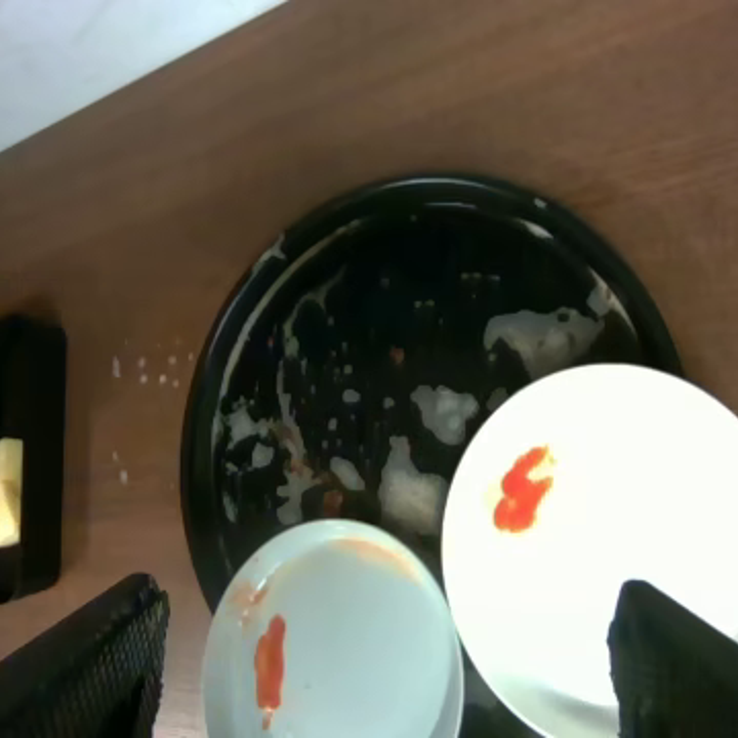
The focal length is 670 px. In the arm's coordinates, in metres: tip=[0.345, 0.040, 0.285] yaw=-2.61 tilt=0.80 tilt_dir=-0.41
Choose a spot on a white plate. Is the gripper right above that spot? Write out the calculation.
White plate: pixel (624, 536)
Spot straight below the gripper: (678, 529)
Gap right in the image ≈ -0.027 m
Gap up in the image ≈ -0.004 m
Image right, in the arm's axes = (cos(yaw), sin(yaw)) = (cos(-2.61), sin(-2.61)) = (-0.862, -0.507)
Image up, in the arm's axes = (-sin(yaw), cos(yaw)) = (0.507, -0.862)
Move = gap right × image right + gap up × image up = -0.027 × (-0.862, -0.507) + (-0.004) × (0.507, -0.862) = (0.021, 0.017) m
Target = tip + move = (0.345, 0.040) + (0.021, 0.017) = (0.366, 0.057) m
Length of the move = √(0.021² + 0.017²) = 0.027 m
Lined up (within 0.02 m)? 0.027 ≥ 0.02, so no
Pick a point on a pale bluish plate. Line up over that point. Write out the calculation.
Pale bluish plate: pixel (339, 628)
Spot straight below the gripper: (678, 529)
Gap right in the image ≈ -0.209 m
Gap up in the image ≈ -0.069 m
Image right, in the arm's axes = (cos(yaw), sin(yaw)) = (cos(-2.61), sin(-2.61)) = (-0.862, -0.507)
Image up, in the arm's axes = (-sin(yaw), cos(yaw)) = (0.507, -0.862)
Move = gap right × image right + gap up × image up = -0.209 × (-0.862, -0.507) + (-0.069) × (0.507, -0.862) = (0.145, 0.165) m
Target = tip + move = (0.345, 0.040) + (0.145, 0.165) = (0.490, 0.205) m
Length of the move = √(0.145² + 0.165²) = 0.220 m
Lined up to begin with (within 0.02 m)? 0.220 ≥ 0.02, so no
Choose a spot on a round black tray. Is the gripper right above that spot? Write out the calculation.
Round black tray: pixel (347, 267)
Spot straight below the gripper: (678, 529)
Gap right in the image ≈ -0.209 m
Gap up in the image ≈ 0.177 m
Image right, in the arm's axes = (cos(yaw), sin(yaw)) = (cos(-2.61), sin(-2.61)) = (-0.862, -0.507)
Image up, in the arm's axes = (-sin(yaw), cos(yaw)) = (0.507, -0.862)
Move = gap right × image right + gap up × image up = -0.209 × (-0.862, -0.507) + 0.177 × (0.507, -0.862) = (0.270, -0.047) m
Target = tip + move = (0.345, 0.040) + (0.270, -0.047) = (0.615, -0.007) m
Length of the move = √(0.270² + (-0.047)²) = 0.274 m
Lined up (within 0.02 m)? 0.274 ≥ 0.02, so no
